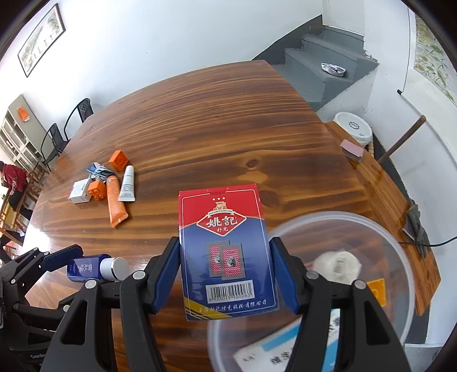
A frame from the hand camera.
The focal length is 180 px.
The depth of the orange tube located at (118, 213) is 0.237 metres.
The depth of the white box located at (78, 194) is 0.271 metres.
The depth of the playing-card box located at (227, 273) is 0.098 metres.
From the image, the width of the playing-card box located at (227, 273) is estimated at 0.056 metres.
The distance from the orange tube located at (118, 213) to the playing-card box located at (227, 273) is 0.219 metres.
